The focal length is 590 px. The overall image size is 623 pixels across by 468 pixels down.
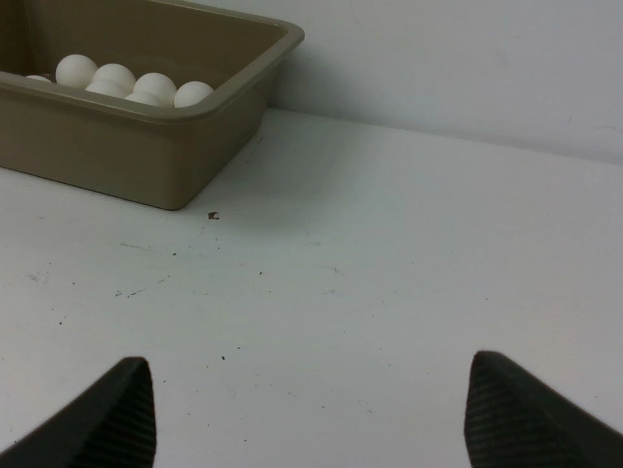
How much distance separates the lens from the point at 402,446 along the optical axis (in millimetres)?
282

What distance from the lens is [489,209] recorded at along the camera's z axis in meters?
0.47

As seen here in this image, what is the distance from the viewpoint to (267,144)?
0.53 m

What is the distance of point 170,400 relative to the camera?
0.956 ft

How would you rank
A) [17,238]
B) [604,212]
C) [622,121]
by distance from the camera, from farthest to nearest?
[622,121] → [604,212] → [17,238]

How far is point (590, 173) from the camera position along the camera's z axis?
0.53 metres

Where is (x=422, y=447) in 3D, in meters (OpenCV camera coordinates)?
(0.053, 0.102, 0.283)

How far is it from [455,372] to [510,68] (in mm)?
323

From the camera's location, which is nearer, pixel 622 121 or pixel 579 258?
pixel 579 258

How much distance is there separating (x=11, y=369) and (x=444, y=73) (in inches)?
16.98

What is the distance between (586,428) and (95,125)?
1.240 ft

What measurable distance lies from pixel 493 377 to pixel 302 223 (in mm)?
330

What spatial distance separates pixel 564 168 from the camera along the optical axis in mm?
534

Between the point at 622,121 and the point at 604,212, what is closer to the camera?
the point at 604,212

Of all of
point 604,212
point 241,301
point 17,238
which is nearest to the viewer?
point 241,301

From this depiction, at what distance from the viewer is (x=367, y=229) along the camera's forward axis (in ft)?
1.42

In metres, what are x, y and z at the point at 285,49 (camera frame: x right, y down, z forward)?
(-0.021, -0.146, 0.470)

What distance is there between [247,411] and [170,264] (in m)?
0.13

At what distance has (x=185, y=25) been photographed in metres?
0.55

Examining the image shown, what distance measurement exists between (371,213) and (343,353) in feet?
0.49

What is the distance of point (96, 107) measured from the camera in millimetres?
372

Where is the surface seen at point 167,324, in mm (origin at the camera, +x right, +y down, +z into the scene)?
(-83, 52, 335)
